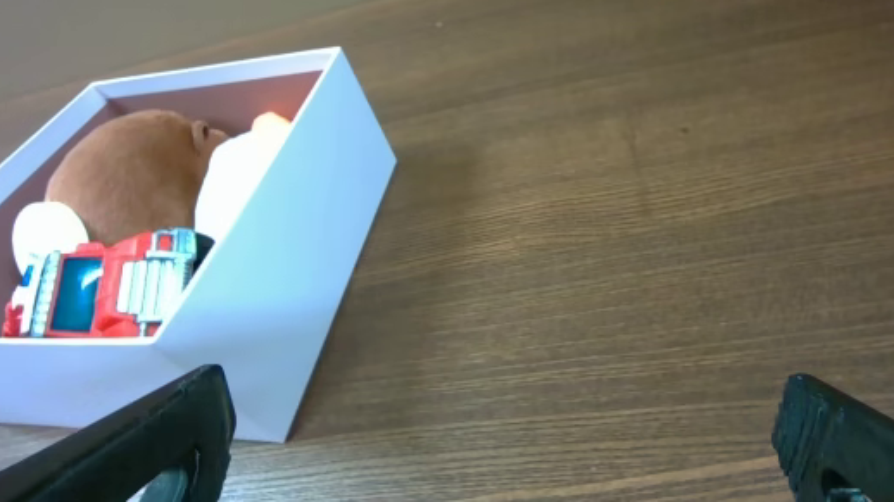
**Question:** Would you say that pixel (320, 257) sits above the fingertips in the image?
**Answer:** Yes.

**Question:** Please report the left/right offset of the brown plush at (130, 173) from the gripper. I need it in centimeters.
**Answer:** Roughly 21.4cm left for the brown plush at (130, 173).

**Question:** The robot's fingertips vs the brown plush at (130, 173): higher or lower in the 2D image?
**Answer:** In the 2D image, the robot's fingertips appear lower than the brown plush at (130, 173).

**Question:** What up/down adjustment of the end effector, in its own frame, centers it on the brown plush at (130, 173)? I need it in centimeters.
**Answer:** Shift 4.8cm down.

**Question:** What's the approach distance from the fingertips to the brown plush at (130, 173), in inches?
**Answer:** About 8.3in, forward only.

